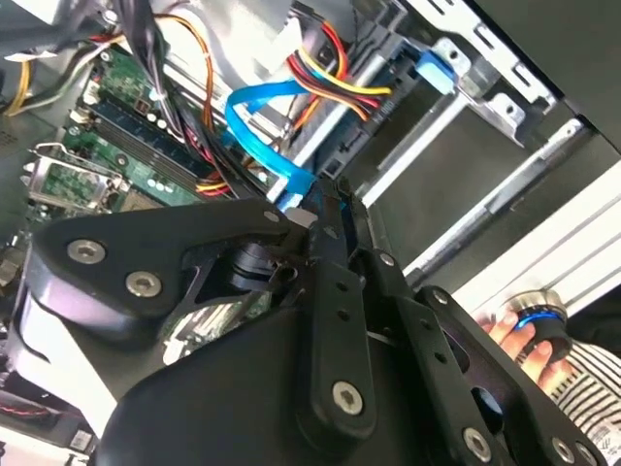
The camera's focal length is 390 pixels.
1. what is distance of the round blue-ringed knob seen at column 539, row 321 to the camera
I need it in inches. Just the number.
15.6
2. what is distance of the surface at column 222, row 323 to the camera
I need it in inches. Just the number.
16.4
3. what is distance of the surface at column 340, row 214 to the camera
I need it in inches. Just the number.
5.3
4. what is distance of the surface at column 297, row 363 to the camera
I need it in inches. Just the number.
2.8
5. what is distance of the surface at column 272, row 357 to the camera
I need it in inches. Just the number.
2.8
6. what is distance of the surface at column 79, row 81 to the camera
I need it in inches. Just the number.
11.9
